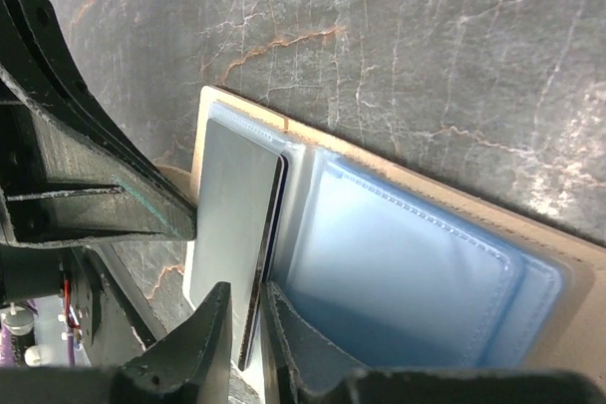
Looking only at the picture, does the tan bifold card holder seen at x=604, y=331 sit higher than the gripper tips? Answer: no
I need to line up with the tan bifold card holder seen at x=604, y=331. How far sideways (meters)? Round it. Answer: right: 0.06 m
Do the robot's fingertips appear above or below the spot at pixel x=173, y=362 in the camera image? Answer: above
